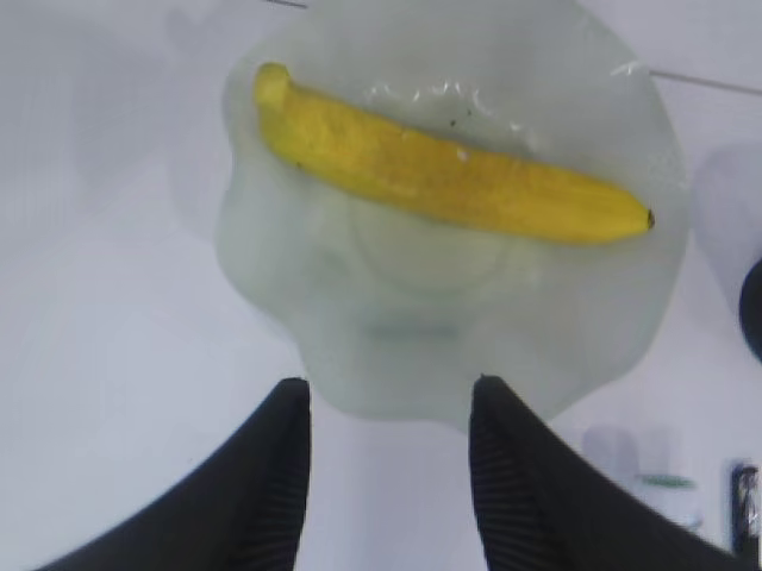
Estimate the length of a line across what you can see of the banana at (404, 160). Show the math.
True size ≈ 18.9 cm
Endpoints: (257, 108), (620, 238)
Size in the image = √((620 − 257)² + (238 − 108)²) = 386 px
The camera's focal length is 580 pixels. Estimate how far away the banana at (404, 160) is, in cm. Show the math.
Depth = focal length × true size / size in the image = 580 × 18.9 / 386 = 28.4 cm
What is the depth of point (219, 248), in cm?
27.6
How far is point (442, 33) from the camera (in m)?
0.298
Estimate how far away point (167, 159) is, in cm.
27.2
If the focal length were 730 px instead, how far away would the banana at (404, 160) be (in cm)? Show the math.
Depth = focal length × true size / size in the image = 730 × 18.9 / 386 = 35.7 cm
